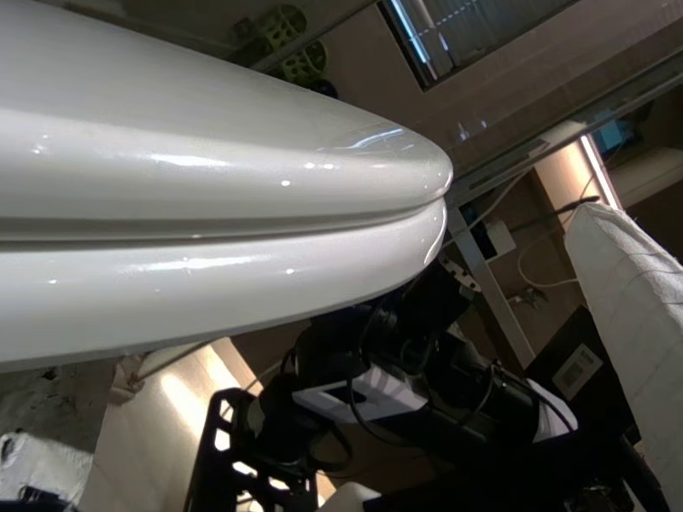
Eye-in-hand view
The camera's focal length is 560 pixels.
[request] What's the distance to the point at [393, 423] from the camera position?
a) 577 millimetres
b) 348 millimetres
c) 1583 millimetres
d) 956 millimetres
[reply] a
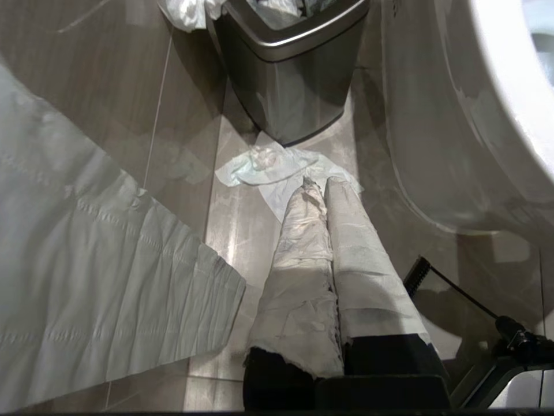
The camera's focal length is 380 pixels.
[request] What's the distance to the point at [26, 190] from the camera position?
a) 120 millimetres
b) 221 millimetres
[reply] a
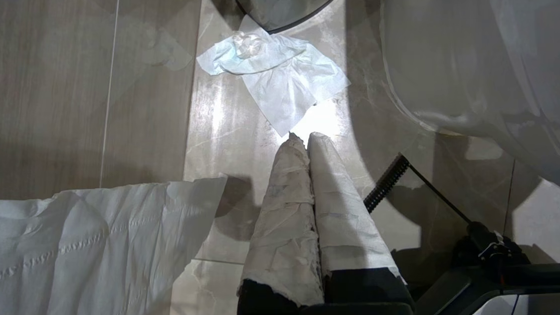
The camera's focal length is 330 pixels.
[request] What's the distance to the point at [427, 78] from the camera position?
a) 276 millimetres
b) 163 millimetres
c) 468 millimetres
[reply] c
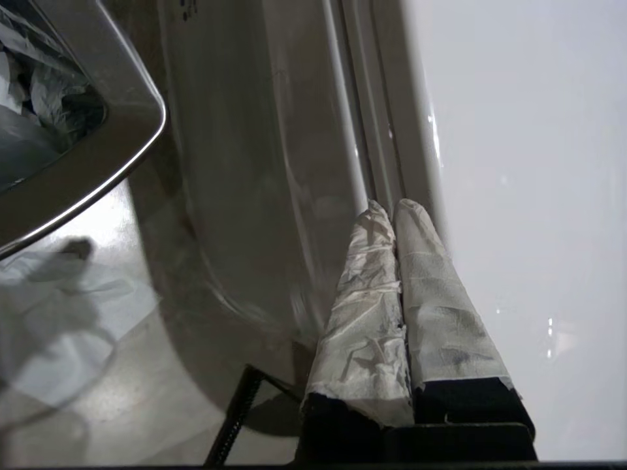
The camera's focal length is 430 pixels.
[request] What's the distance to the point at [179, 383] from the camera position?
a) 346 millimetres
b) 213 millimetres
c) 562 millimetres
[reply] c
